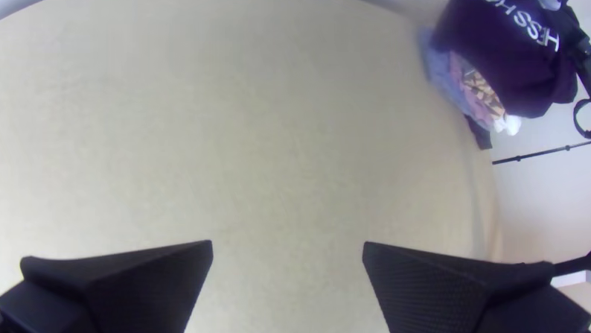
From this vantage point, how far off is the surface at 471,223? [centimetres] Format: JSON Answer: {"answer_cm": 46.8}
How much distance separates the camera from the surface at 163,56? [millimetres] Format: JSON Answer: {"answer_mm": 207}
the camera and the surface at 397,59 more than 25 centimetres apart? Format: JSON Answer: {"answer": true}
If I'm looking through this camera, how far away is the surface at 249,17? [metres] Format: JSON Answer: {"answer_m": 0.267}
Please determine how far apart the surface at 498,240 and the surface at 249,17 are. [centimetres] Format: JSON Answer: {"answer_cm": 85.2}
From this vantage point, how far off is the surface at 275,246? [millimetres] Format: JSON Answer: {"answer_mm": 230}
